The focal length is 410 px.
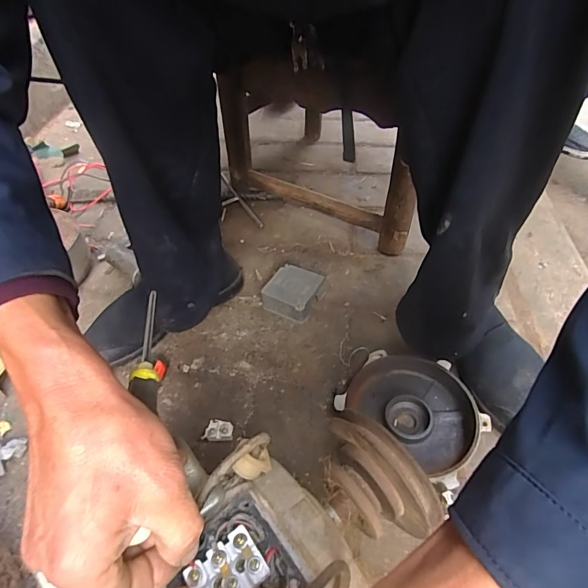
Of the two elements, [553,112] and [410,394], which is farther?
[410,394]

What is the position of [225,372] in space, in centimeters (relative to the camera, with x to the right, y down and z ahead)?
(-9.4, 10.7, 55.2)

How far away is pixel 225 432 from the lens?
0.478 metres

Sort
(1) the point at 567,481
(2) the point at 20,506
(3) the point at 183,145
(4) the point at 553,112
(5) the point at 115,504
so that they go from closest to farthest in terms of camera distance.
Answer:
(1) the point at 567,481 < (5) the point at 115,504 < (4) the point at 553,112 < (3) the point at 183,145 < (2) the point at 20,506

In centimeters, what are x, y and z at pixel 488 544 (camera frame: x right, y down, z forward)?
(6.6, 8.6, 13.8)

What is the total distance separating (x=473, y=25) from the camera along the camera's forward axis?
21.7cm

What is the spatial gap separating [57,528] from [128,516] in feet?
0.100

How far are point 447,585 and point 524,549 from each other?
1.13 inches

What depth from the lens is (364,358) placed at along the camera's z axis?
0.554 metres

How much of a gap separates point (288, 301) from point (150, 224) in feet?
0.847

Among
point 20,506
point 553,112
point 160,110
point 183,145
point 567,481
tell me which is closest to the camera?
point 567,481

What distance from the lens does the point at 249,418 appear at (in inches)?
19.85

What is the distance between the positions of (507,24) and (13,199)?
29.9 cm

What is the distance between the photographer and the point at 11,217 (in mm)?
247

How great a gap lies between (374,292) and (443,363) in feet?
0.563

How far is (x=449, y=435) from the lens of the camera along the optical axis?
1.545ft

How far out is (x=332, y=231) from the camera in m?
0.741

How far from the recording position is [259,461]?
0.984ft

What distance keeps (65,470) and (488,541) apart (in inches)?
7.32

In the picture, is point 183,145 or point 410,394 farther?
point 410,394

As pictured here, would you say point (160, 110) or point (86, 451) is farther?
point (160, 110)

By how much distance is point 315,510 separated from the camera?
0.910 feet

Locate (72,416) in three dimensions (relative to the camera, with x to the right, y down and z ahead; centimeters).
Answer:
(-11.1, 6.1, 20.3)
